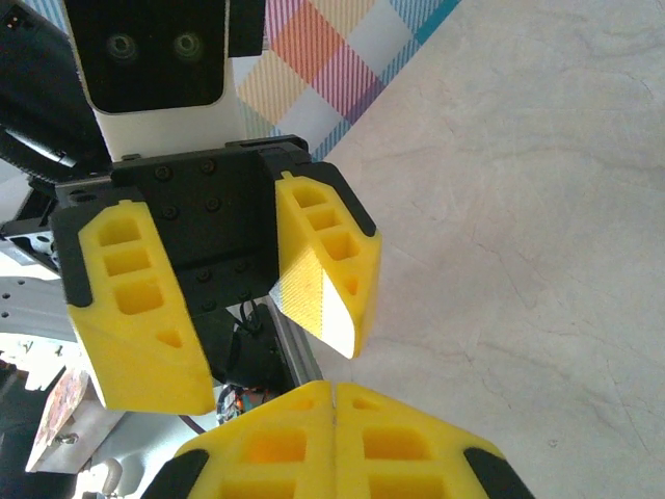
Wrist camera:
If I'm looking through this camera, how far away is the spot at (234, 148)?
about 6.1 inches
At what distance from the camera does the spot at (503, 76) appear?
about 18.8 inches
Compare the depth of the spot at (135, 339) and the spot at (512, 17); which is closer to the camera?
the spot at (135, 339)
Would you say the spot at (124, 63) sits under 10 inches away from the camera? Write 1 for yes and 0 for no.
1
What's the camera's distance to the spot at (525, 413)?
about 12.4 inches
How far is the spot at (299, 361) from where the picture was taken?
about 20.3 inches
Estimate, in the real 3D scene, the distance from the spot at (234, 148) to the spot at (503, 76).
about 17.2 inches
